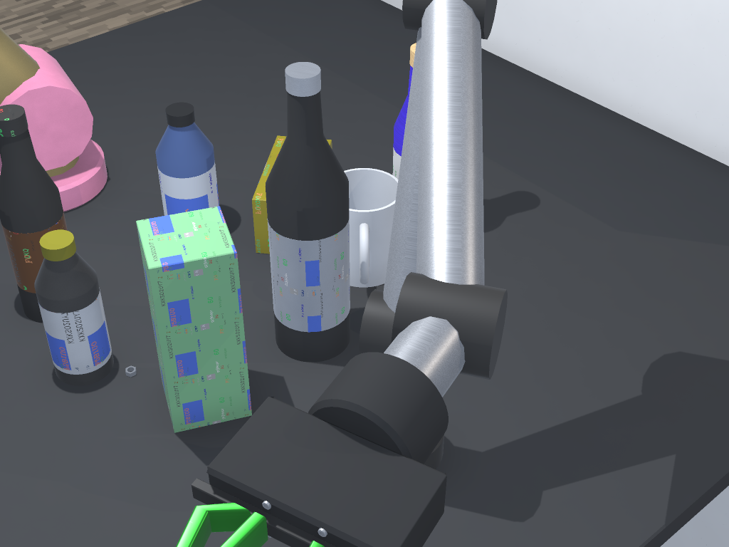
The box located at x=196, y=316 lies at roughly 911 mm from the camera.
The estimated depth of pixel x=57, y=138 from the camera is 1212 mm.
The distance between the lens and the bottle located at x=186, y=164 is 1131 mm.
